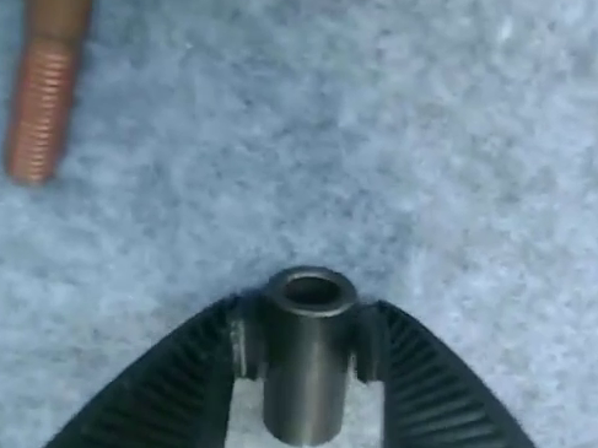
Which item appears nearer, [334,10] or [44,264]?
[334,10]

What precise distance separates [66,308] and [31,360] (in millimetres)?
17

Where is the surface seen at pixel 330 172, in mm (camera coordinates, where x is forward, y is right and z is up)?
(105, 6, 10)

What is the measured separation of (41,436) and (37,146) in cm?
7.4

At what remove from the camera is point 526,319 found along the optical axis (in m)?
0.120

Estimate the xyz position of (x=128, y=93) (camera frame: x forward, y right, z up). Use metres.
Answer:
(0.100, -0.030, 0.023)

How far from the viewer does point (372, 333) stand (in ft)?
0.348

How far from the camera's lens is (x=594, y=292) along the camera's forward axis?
0.382 ft

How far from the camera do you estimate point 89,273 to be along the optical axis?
11.6 cm

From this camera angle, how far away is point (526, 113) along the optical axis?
10.0 centimetres

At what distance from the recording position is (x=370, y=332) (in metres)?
0.106

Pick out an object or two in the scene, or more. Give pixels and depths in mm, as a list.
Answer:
- grey table [524,96]: 98 mm
- dark sleeve [303,372]: 108 mm
- bolt [53,47]: 90 mm

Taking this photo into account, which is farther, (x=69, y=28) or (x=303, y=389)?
(x=303, y=389)

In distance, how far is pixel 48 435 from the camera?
0.445 ft

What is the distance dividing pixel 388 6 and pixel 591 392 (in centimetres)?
9.8

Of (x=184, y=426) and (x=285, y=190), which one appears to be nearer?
(x=184, y=426)

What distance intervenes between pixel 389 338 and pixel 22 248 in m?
0.074

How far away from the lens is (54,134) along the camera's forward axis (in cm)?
9.9
